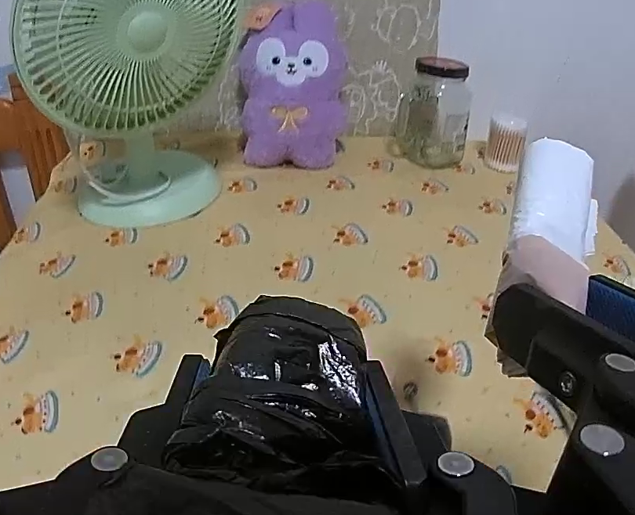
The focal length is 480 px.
> Is the yellow tablecloth near (x=194, y=278) less than 800 mm out from the lens? Return a boolean.
True
> How far back from the spot at (x=390, y=430) is the spot at (x=198, y=315) along the optical axis in millimeters? Reply in plain English.
I'd say 294 mm.
> What distance is the spot at (x=219, y=243) from the camera at in millimeters? Reply in plain English.
About 468 mm from the camera.
> Estimate how far the spot at (x=390, y=430) lies from the yellow tablecloth near (x=194, y=278) in the physical scene. [millimeters] Reply in plain English.
I get 358 mm.
> Would you say the spot at (x=434, y=459) lies more than 60 mm from where the camera is? Return a boolean.
True
> Give me the range from the camera to the spot at (x=83, y=55). [millimeters] Reply in plain English.
The spot at (x=83, y=55) sits about 335 mm away.
> How far into the scene is the spot at (x=364, y=167), counting from the camera in millimeters? Reply in plain English.
627 mm from the camera.
> Report the depth value at the spot at (x=78, y=393). [millimeters] Reply in plain English.
It's about 305 mm away.
